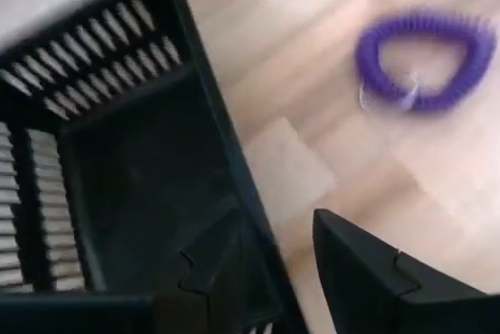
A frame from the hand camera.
Taken left-right from the claw, the purple coil located at x=426, y=58 is located 69 mm right.
The approach-axis offset between the TCP and the purple coil located at x=426, y=58 is 65 mm.
Measured in the wrist cam image, the purple coil located at x=426, y=58's vertical distance from the end effector's aim line is 48 mm up.
